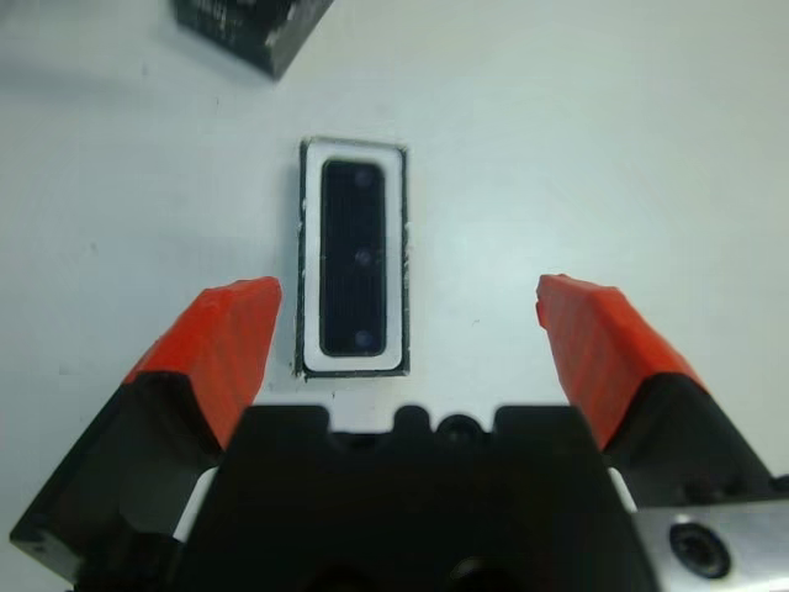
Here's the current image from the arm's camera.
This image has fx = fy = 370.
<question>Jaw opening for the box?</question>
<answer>0.047 m</answer>
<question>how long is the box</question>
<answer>0.107 m</answer>
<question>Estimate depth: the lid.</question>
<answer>0.159 m</answer>
